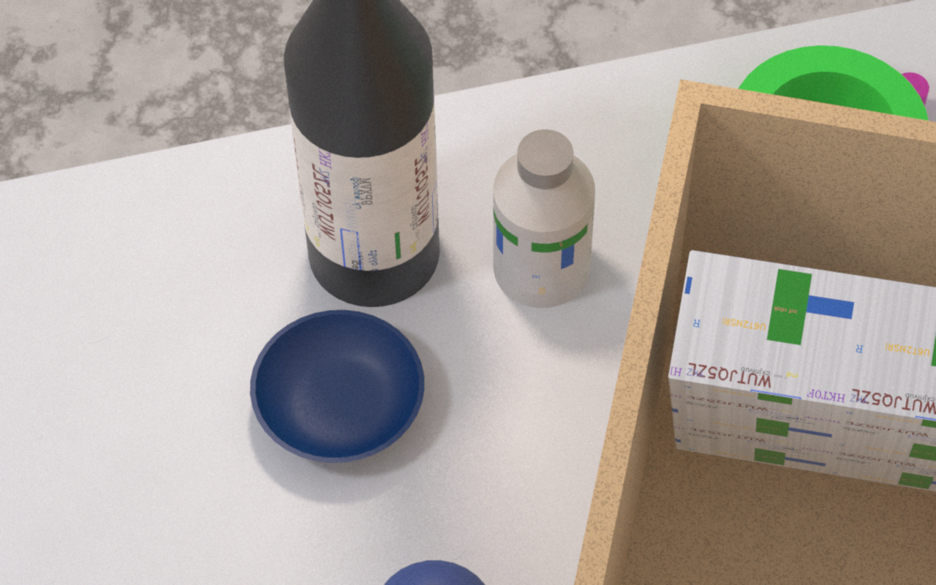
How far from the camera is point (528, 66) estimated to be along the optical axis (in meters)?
2.538

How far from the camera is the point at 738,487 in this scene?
4.196ft

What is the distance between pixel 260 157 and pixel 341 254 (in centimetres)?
12.5

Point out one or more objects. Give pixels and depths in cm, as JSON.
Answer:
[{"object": "bottle", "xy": [542, 221], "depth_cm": 127.1}]

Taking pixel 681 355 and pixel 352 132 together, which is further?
pixel 352 132

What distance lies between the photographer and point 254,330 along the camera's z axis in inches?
52.61

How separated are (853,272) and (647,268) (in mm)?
188

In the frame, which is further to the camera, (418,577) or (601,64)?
(601,64)

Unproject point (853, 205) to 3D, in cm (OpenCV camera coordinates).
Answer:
(19.4, -4.4, 119.1)

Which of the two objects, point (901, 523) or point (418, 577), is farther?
point (901, 523)

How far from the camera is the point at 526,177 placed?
4.130ft

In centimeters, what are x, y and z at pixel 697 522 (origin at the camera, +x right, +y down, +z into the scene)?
(12.3, 12.3, 126.8)

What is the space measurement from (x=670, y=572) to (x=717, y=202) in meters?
0.200

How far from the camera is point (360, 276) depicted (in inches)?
51.81

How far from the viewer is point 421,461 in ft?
4.240

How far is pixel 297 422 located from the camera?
1301 millimetres

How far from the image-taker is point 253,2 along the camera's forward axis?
8.488 ft

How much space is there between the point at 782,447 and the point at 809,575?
0.342 ft
